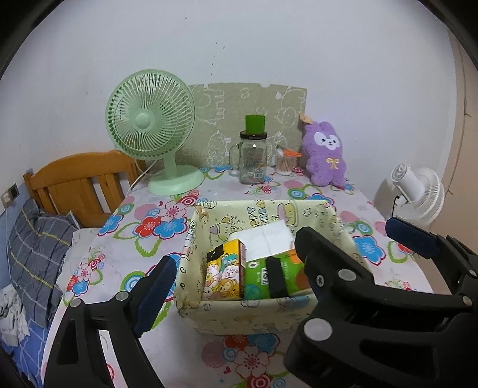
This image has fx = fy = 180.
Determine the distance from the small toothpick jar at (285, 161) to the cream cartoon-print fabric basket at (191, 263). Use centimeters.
44.5 centimeters
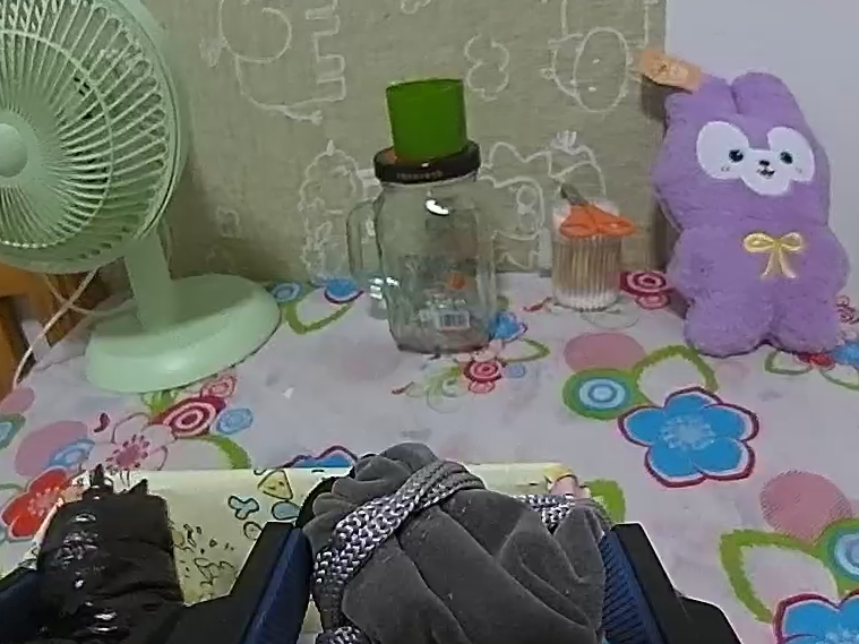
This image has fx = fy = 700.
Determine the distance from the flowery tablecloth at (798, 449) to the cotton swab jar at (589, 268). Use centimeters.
21.5 centimeters
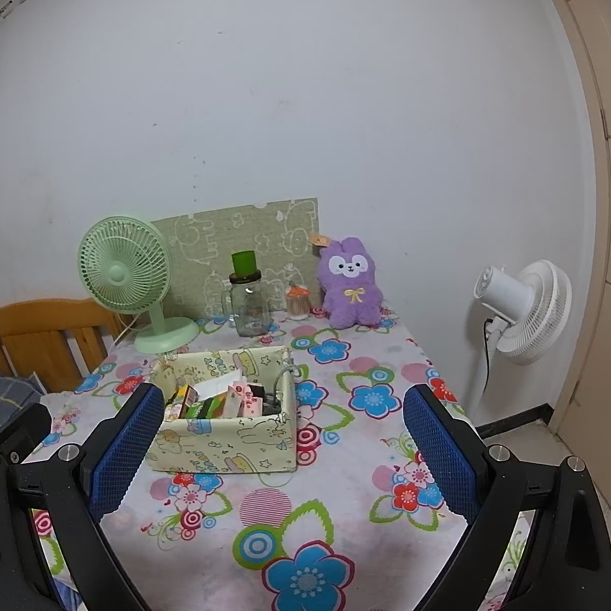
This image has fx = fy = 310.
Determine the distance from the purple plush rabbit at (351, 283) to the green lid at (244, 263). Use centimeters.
23.7 centimeters
